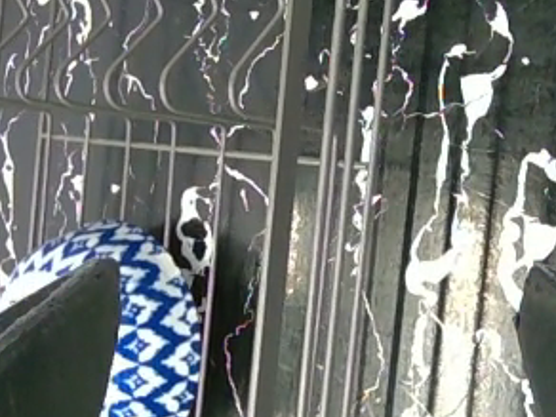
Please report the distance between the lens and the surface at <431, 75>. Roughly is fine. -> That's 30 centimetres.
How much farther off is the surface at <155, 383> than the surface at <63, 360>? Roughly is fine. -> About 21 centimetres further away.
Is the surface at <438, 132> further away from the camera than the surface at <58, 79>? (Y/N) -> N.
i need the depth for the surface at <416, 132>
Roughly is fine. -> Maybe 31 centimetres.
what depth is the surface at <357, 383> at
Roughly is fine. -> 32 centimetres or so.
